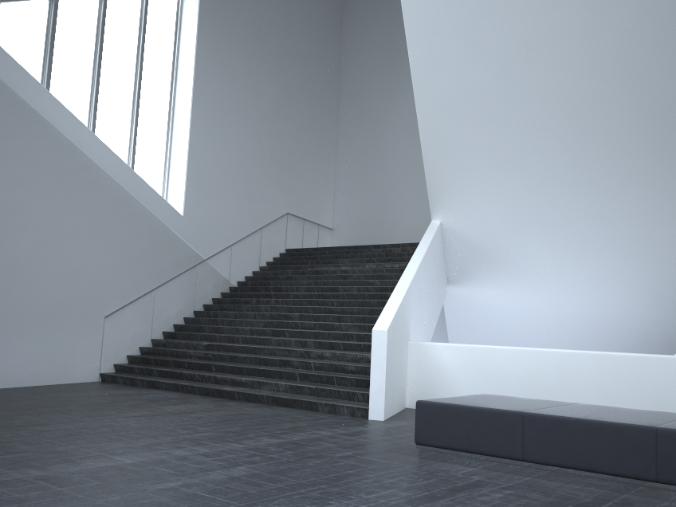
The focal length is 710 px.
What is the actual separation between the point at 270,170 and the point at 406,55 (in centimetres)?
660

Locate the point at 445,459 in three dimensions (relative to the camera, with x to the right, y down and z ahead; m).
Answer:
(1.04, 2.00, 6.88)

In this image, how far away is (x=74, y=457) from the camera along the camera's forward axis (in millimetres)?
6412

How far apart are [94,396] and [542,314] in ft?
31.6

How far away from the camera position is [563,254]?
13.9 metres

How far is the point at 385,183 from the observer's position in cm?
2336

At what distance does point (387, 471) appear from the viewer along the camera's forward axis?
250 inches

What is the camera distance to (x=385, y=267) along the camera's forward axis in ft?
56.6

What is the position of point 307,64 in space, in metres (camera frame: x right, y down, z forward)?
(-0.99, -6.09, 22.76)

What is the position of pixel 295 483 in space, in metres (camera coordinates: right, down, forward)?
(-0.34, 1.84, 5.72)

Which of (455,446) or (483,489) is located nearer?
(483,489)

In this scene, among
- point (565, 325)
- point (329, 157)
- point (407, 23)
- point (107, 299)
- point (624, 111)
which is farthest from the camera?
point (329, 157)

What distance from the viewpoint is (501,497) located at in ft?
18.1

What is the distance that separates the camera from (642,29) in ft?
31.3

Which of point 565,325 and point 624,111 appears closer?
point 624,111

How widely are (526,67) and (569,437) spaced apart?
6929 millimetres

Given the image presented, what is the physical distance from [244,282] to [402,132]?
7.93 m

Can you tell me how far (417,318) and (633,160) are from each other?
4.51 metres

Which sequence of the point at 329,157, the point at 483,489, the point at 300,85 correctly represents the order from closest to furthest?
the point at 483,489 → the point at 300,85 → the point at 329,157

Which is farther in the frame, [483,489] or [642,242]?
[642,242]

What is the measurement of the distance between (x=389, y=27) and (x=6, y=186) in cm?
1542

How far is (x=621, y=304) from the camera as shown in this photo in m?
14.0

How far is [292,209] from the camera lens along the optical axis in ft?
71.6
